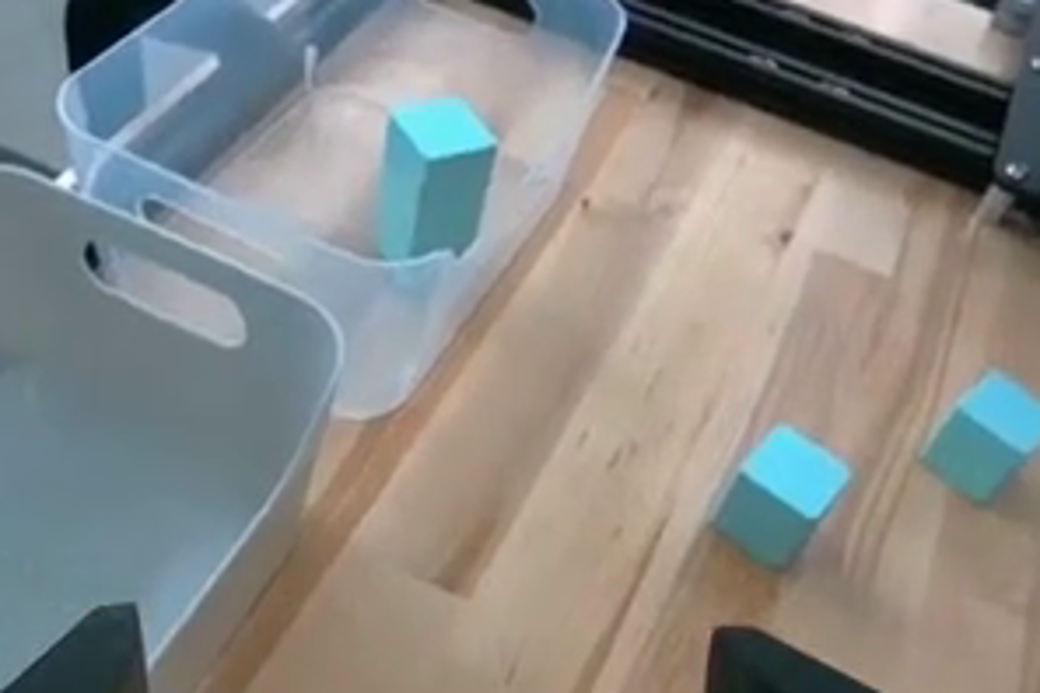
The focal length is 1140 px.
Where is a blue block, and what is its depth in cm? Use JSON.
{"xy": [789, 477], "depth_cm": 36.5}
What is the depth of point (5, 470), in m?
0.36
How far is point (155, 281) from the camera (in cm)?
34.7
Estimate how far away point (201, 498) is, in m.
0.36
